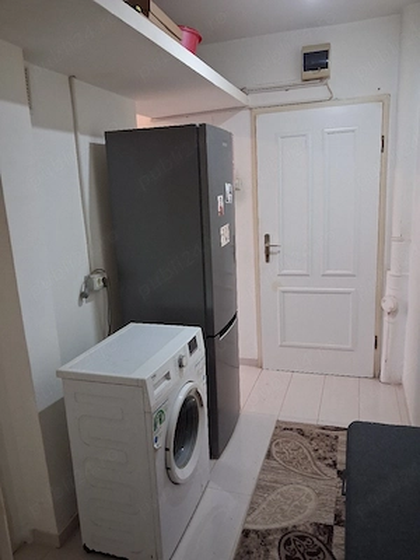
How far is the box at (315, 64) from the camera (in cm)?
300.3
